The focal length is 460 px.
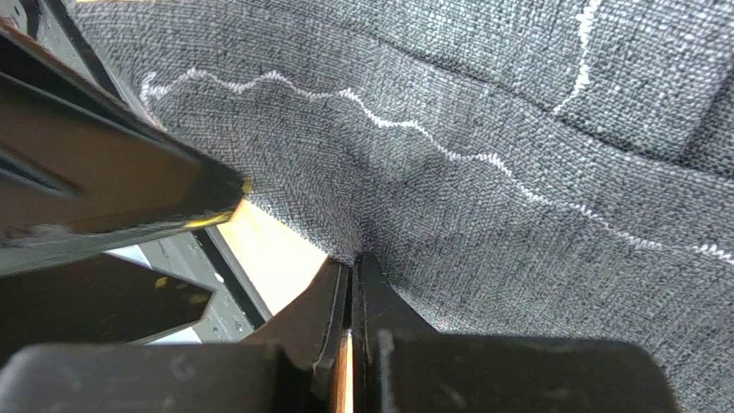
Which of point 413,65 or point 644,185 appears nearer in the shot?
point 644,185

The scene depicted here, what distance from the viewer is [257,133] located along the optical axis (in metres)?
0.142

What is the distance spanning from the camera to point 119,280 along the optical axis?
0.155 m

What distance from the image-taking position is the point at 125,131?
4.07 inches

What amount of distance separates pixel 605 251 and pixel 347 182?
7.3cm

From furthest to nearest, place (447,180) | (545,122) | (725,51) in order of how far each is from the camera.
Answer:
(447,180)
(545,122)
(725,51)

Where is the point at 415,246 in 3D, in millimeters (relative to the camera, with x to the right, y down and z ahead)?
(15, 12, 139)

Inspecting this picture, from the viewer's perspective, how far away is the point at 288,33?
0.131 metres

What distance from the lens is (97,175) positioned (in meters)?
0.095

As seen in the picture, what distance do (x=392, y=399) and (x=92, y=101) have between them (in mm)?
100

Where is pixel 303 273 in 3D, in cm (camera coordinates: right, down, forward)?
(-3.1, 3.3, 22.3)

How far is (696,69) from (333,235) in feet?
0.321

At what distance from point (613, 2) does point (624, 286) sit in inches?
2.49

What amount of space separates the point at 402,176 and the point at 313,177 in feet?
0.094

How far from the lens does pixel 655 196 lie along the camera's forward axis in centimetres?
9.7

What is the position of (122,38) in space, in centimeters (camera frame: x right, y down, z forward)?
(-7.9, -5.4, 14.2)

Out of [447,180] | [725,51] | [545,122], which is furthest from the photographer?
[447,180]

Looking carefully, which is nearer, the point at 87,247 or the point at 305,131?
the point at 87,247

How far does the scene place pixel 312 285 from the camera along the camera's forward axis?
0.110 m

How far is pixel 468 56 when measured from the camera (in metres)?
0.110

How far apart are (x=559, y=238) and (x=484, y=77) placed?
4.3 centimetres

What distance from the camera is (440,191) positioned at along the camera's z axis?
127 millimetres

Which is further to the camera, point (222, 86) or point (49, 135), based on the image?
point (222, 86)
